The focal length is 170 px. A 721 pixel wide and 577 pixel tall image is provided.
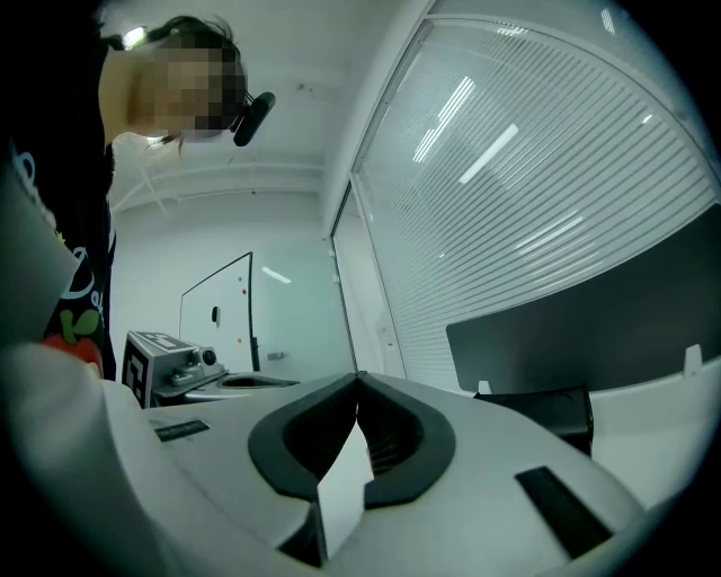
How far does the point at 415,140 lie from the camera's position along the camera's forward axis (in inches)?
22.59

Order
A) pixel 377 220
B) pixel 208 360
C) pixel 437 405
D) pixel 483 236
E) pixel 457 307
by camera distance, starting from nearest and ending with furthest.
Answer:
pixel 437 405 < pixel 208 360 < pixel 483 236 < pixel 457 307 < pixel 377 220

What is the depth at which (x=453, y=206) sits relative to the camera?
1.579 feet

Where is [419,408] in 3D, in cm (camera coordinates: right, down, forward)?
(2.5, 5.2, 6.2)

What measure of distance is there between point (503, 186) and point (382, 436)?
0.552 m

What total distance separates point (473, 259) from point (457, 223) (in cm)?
12.6

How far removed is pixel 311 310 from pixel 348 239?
74.7cm

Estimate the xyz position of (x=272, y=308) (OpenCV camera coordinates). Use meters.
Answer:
(-0.835, 0.198, 1.475)

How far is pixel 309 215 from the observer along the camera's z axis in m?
1.915

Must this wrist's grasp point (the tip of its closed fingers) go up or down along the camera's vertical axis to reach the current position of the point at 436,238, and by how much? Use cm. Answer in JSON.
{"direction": "up", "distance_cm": 22.6}

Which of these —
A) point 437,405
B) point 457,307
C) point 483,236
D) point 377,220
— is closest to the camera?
point 437,405

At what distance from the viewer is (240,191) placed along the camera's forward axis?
68.95 inches

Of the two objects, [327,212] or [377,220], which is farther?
[327,212]

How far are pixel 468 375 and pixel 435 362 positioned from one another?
6.44 inches

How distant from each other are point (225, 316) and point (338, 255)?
1.171 meters

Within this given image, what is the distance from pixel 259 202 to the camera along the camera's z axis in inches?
72.18

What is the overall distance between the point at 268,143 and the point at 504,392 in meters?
2.693

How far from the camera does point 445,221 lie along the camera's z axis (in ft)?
1.706

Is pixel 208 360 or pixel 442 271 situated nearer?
pixel 208 360

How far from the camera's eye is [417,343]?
69.4cm

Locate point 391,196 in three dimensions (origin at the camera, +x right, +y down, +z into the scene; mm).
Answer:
(148, -451, 784)

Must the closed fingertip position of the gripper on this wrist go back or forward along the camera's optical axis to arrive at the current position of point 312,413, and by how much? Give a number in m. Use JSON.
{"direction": "back", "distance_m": 0.042}

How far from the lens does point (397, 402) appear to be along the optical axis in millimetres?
68

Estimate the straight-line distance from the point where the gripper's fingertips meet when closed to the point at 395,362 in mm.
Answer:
819

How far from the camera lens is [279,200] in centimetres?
191.0

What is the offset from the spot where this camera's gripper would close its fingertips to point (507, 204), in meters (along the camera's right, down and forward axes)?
(0.376, -0.262, 0.221)

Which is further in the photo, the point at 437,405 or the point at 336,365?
the point at 336,365
